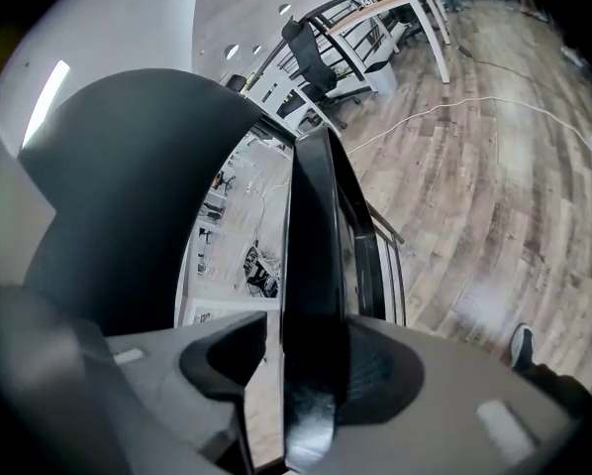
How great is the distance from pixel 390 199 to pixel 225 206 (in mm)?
4259

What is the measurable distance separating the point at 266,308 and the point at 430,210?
102.3 centimetres

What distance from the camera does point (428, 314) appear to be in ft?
1.547

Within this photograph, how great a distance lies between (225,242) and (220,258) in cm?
35.8

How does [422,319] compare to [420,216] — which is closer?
[422,319]

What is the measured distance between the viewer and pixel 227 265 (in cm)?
253.3

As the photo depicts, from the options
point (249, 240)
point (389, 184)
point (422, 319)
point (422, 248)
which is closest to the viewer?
point (422, 319)

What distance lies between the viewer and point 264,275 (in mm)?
1398

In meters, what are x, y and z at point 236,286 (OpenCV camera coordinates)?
(-0.851, 0.686, 1.980)

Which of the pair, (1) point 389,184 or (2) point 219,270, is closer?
(1) point 389,184

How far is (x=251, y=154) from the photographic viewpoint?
376.4 cm

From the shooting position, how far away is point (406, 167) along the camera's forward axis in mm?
721

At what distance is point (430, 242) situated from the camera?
55.4 cm

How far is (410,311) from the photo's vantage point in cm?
53.3

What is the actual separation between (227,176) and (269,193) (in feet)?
10.892

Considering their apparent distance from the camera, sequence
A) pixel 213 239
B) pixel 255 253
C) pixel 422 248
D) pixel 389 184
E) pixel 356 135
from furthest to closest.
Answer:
1. pixel 213 239
2. pixel 255 253
3. pixel 356 135
4. pixel 389 184
5. pixel 422 248

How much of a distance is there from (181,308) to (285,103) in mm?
1955

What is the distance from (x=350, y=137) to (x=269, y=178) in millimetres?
1360

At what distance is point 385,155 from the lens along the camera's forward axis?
84.8 centimetres

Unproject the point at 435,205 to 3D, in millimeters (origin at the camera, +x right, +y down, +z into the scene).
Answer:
(689, -160, 567)

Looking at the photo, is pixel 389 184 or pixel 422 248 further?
pixel 389 184

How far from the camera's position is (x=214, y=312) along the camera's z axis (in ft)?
7.609

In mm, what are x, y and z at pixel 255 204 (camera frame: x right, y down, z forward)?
(-623, -508, 2249)
